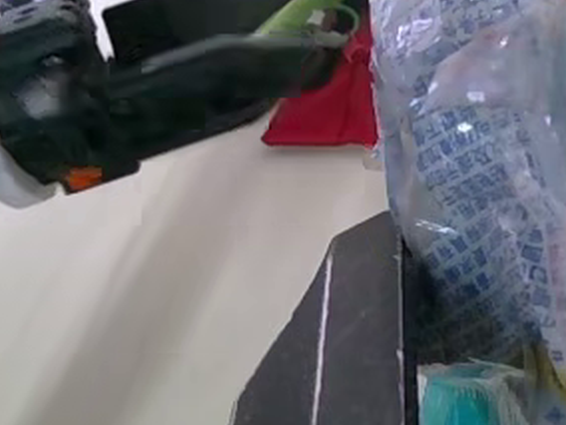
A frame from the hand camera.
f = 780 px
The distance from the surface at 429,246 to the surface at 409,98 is 0.015 meters.
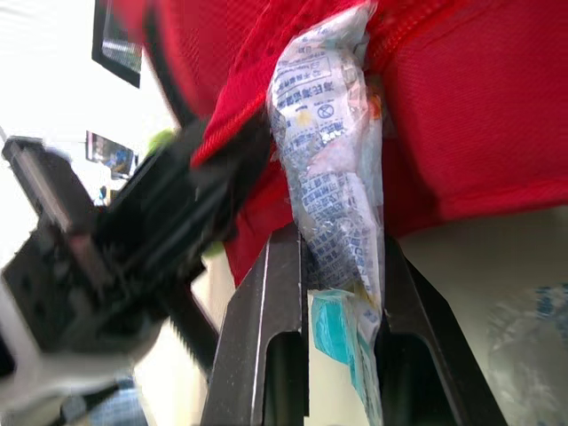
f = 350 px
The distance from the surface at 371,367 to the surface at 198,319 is 0.074 meters.
